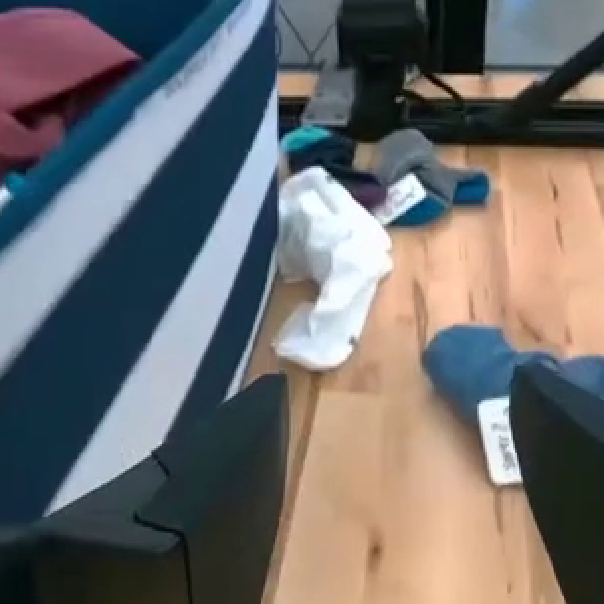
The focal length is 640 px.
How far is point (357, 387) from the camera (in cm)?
44.4
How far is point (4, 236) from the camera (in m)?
0.16
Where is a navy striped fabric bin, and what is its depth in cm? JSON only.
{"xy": [6, 389], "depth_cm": 17.6}
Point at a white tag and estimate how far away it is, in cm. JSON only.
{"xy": [494, 408], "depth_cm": 38.4}
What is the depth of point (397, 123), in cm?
69.1
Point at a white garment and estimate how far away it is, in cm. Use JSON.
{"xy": [335, 240], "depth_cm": 49.7}
